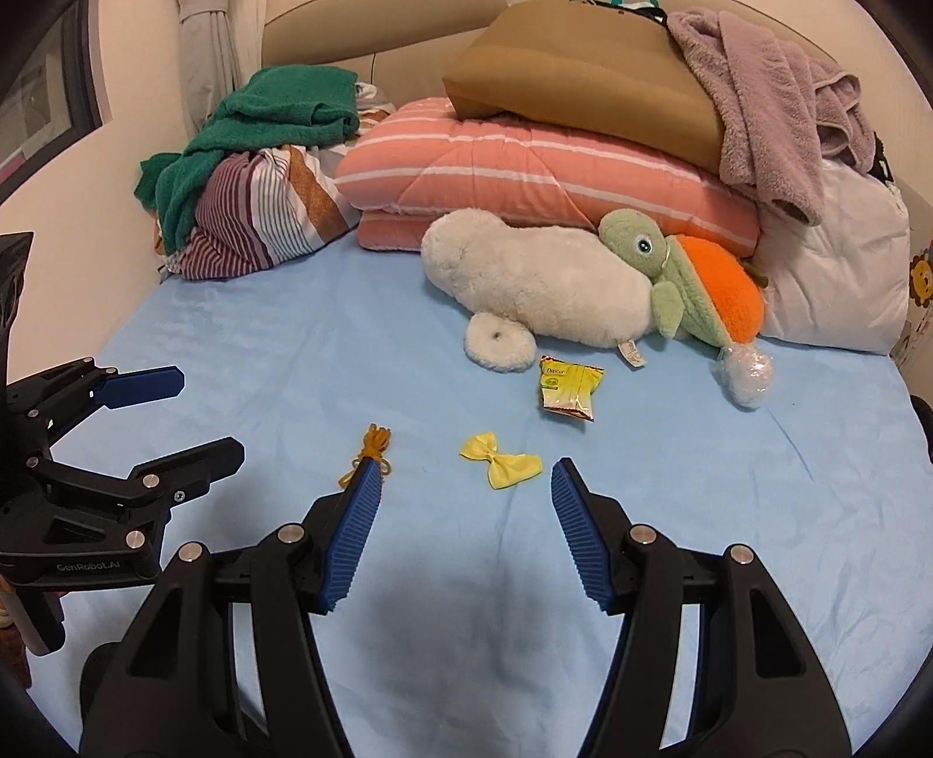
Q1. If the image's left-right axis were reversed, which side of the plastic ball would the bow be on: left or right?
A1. Right

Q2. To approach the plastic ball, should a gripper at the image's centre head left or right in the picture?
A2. Right

